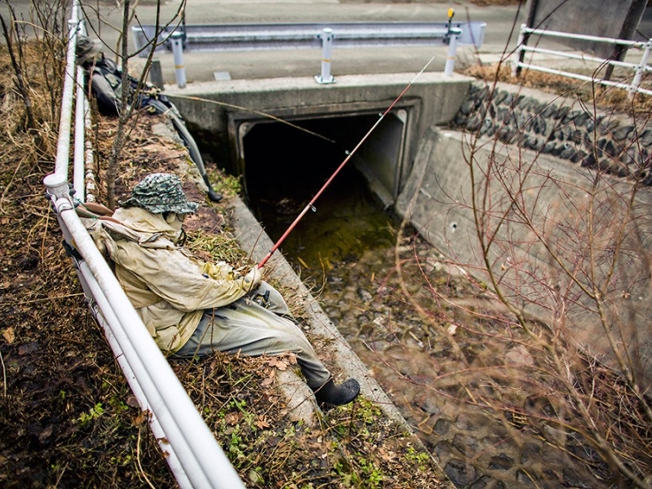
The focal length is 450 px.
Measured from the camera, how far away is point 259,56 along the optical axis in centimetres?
926

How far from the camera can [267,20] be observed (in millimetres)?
10514

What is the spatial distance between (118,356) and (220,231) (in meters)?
2.68

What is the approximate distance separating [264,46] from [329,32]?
1117 mm

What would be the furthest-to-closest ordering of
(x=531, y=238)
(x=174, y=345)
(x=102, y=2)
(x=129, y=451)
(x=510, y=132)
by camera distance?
(x=102, y=2) → (x=510, y=132) → (x=531, y=238) → (x=174, y=345) → (x=129, y=451)

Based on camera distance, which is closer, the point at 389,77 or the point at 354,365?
the point at 354,365

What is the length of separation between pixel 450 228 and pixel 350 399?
4749 millimetres

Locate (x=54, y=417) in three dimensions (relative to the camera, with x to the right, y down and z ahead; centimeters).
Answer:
(-148, 95, 249)

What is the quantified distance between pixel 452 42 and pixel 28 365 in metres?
8.06

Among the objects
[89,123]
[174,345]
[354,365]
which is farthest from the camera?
[89,123]

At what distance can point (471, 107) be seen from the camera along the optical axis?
841 cm

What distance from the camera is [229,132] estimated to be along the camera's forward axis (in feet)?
25.3

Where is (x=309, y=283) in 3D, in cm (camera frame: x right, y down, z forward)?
(-26, 62, 711)

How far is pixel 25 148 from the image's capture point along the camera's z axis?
4815 mm

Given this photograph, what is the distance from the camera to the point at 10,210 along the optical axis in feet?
13.4

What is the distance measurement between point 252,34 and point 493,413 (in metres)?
6.57

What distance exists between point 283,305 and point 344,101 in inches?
210

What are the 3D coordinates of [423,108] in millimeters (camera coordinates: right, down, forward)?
(1857, -2599, 8535)

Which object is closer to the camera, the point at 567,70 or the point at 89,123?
the point at 89,123

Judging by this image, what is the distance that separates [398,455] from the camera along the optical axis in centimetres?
345

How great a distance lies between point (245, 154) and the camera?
11.2 m

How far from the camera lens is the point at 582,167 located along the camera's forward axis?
20.5ft

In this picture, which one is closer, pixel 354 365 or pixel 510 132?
pixel 354 365
